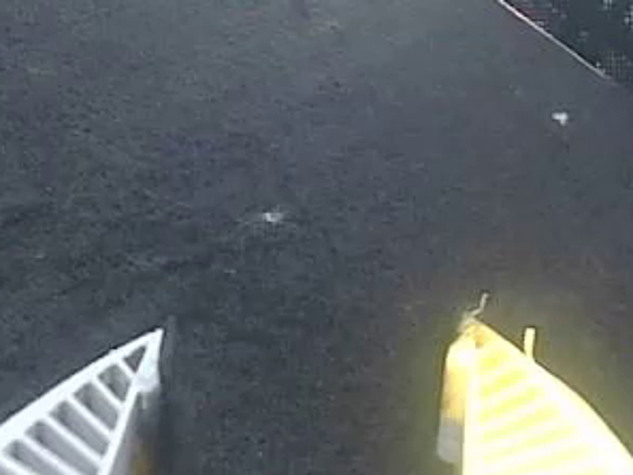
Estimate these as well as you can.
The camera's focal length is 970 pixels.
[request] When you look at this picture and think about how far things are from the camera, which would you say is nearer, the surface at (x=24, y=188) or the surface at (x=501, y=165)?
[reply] surface at (x=24, y=188)
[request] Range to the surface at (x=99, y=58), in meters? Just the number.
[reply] 0.307
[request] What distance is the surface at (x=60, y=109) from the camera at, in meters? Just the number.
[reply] 0.287
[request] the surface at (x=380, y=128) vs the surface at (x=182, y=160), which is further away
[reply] surface at (x=380, y=128)
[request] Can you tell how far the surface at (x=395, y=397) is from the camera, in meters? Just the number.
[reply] 0.267
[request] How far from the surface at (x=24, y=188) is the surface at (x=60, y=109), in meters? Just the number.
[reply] 0.035
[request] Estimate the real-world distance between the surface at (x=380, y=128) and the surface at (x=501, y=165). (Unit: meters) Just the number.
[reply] 0.048
